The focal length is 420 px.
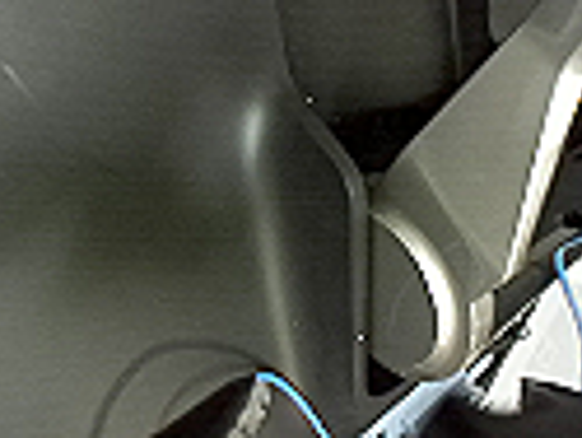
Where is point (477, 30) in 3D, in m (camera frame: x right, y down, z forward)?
(0.143, -0.145, 0.316)

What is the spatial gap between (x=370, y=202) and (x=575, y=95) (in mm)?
100

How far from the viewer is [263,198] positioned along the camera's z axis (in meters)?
0.214

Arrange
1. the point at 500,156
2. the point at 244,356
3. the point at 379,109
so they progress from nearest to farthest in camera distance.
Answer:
the point at 500,156
the point at 244,356
the point at 379,109

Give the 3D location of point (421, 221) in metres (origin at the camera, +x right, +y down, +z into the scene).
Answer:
(0.063, 0.001, 0.200)

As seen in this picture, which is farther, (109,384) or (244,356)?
(244,356)

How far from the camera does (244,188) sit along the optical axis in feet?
0.688

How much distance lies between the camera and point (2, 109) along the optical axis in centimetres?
14.9

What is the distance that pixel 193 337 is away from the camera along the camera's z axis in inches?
8.29

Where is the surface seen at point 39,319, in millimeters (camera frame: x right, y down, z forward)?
(-100, 40, 169)

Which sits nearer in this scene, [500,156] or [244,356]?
[500,156]

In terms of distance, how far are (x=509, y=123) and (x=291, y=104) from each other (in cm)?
10.0

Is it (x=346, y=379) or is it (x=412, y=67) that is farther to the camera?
(x=412, y=67)

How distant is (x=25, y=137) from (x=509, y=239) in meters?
0.189

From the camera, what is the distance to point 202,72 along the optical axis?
18.8 cm

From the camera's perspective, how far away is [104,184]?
0.173 m

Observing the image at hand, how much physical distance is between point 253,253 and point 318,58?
0.129 metres

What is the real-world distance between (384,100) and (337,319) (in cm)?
16.2

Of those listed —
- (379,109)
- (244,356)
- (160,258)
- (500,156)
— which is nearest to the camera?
(500,156)

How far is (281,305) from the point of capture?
0.776ft

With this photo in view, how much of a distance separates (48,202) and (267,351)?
13.8 centimetres

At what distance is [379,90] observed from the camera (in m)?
0.296

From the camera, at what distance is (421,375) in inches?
8.98
